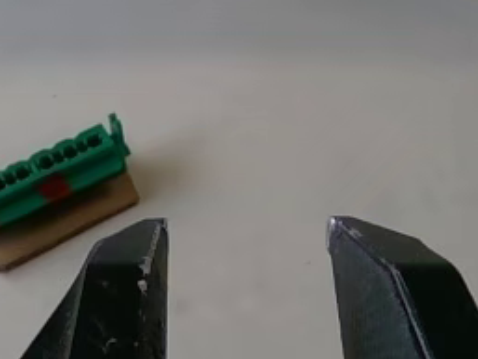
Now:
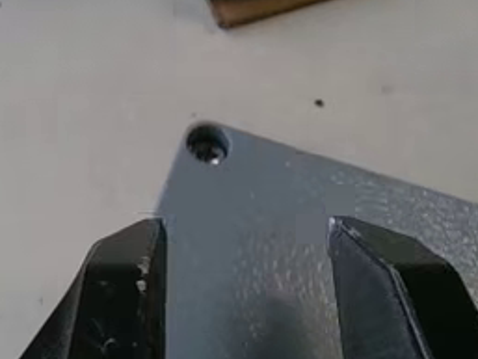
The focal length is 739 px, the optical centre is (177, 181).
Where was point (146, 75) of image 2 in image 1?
out of view
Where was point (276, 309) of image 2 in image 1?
out of view
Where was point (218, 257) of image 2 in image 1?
out of view
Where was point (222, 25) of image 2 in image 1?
out of view
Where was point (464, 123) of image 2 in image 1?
[269, 335]
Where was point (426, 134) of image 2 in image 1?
[227, 358]
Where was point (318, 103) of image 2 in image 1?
hidden
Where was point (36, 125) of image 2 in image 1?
out of view
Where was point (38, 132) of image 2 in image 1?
out of view
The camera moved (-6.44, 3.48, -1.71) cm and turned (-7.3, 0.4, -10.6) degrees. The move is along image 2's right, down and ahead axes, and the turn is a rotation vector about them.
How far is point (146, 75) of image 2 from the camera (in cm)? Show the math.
In image 1: out of view, so can't triangulate
Estimated depth ~ 20.9 cm
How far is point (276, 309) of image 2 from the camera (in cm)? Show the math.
In image 1: out of view, so can't triangulate
Estimated depth ~ 11.3 cm
